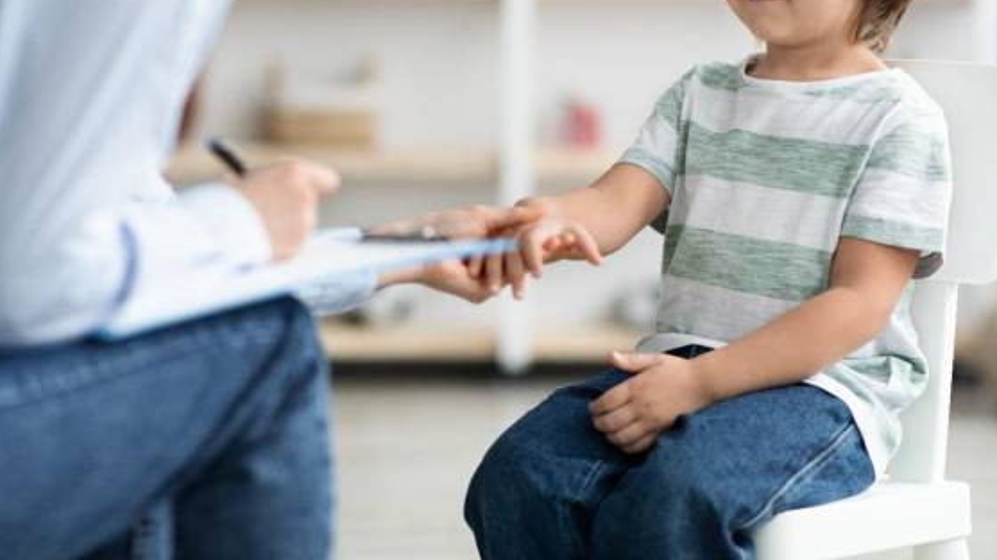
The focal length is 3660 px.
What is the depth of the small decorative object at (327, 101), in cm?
789.2
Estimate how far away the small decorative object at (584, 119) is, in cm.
800.1
